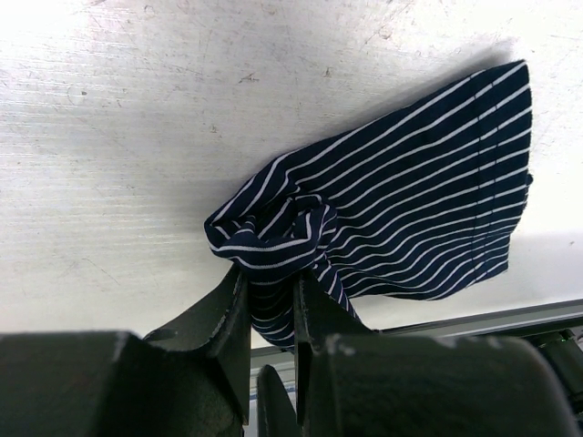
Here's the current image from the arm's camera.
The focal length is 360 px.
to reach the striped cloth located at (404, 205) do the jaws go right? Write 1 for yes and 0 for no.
1
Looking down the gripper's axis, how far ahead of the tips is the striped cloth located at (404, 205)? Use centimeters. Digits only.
2.4
